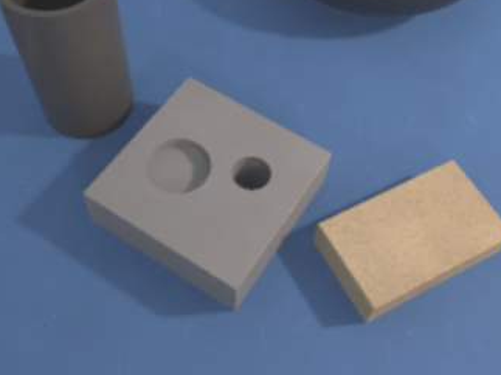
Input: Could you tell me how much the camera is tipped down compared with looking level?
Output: 60 degrees
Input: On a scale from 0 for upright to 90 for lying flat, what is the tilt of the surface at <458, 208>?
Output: 90 degrees
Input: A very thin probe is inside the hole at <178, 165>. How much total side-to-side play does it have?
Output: 4.0 cm
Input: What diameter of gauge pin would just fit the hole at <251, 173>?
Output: 2.4 cm
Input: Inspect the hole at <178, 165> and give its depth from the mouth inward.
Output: 0.9 cm
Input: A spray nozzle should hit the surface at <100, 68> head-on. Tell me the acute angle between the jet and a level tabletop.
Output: 1 degree
